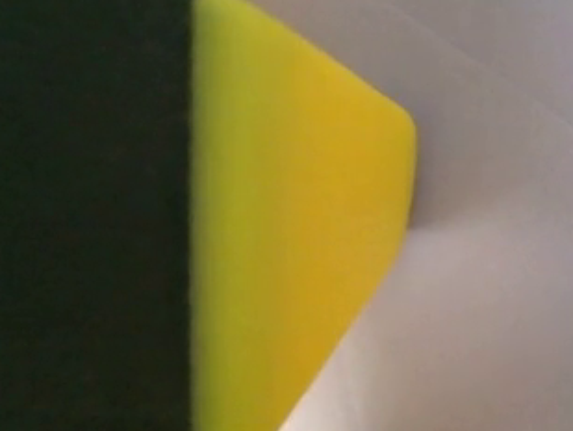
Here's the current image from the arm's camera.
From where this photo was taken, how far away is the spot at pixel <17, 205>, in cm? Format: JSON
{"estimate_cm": 4.0}
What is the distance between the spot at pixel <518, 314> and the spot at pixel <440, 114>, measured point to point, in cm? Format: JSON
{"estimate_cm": 2.3}
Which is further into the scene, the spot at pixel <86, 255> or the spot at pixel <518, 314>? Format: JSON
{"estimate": "spot at pixel <518, 314>"}
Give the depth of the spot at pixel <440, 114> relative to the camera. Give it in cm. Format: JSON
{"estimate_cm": 7.8}
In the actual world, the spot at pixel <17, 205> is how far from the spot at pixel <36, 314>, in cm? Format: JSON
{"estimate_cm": 0.7}
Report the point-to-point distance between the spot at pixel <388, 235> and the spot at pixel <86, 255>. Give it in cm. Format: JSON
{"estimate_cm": 3.5}
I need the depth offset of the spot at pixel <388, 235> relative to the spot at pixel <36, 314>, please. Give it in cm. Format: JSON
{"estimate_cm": 2.8}
